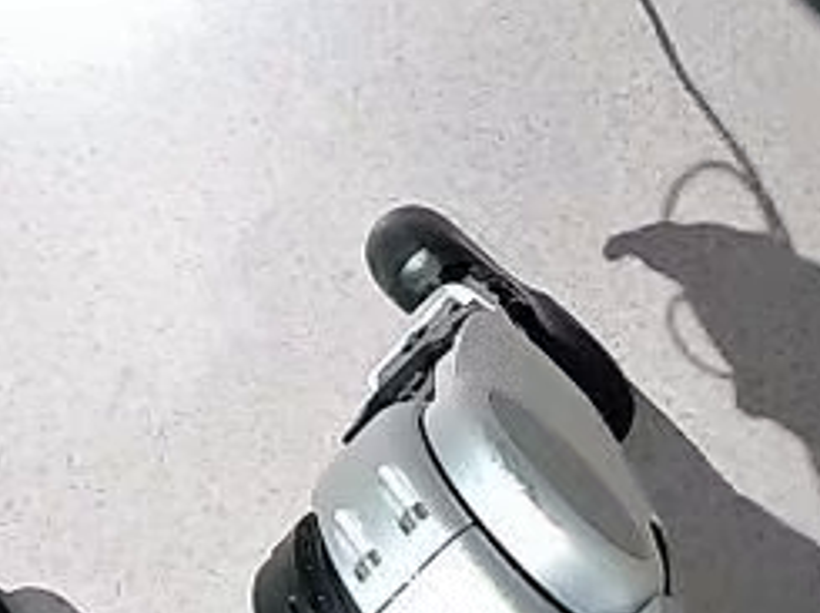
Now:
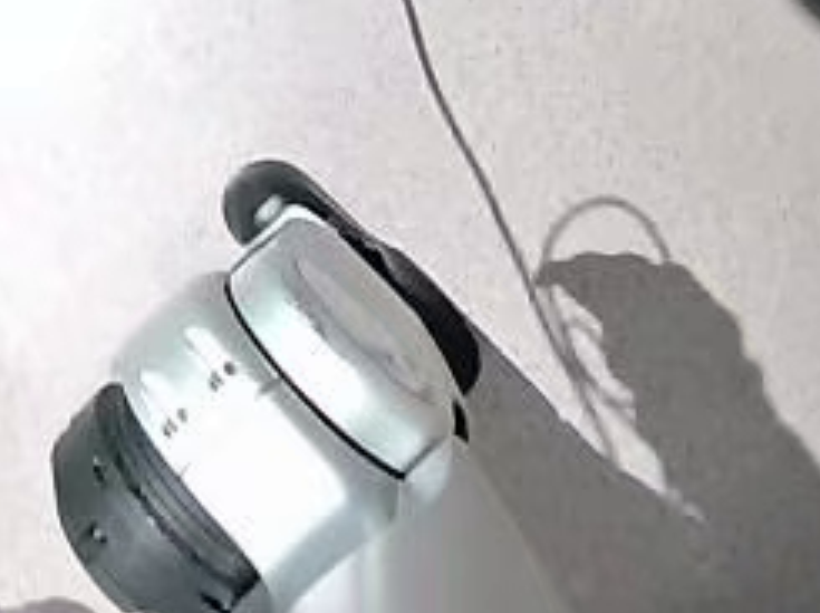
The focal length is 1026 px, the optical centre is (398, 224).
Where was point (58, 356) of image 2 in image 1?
[210, 395]
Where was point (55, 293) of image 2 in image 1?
[205, 334]
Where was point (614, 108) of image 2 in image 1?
[773, 145]
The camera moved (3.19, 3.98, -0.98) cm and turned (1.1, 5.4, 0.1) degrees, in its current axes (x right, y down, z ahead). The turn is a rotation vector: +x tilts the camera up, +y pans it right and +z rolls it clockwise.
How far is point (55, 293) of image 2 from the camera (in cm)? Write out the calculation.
Match in image 1: (205, 334)
Lens distortion: small
Corrected for the turn = (205, 334) rotated by (-1.1, -5.4, -0.1) degrees = (102, 357)
Parallax in y = 357 - 293 = 64 px
Pixels from centre = 357 - 224 = 133 px
Depth = (focal length × move down - pixels from centre × move ahead) / parallax = (1026 × 3.98 - 133 × (-0.98)) / 64 = (4083.48 - (-130.34)) / 64 = 4213.82 / 64 = 65.8 cm
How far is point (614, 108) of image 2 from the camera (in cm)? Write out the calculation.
Match in image 1: (773, 145)
Lens distortion: small
Corrected for the turn = (773, 145) rotated by (-1.1, -5.4, -0.1) degrees = (666, 166)
Parallax in y = 166 - 108 = 58 px
Pixels from centre = 166 - 224 = -58 px
Depth = (focal length × move down - pixels from centre × move ahead) / parallax = (1026 × 3.98 - (-58) × (-0.98)) / 58 = (4083.48 - 56.84) / 58 = 4026.64 / 58 = 69.4 cm
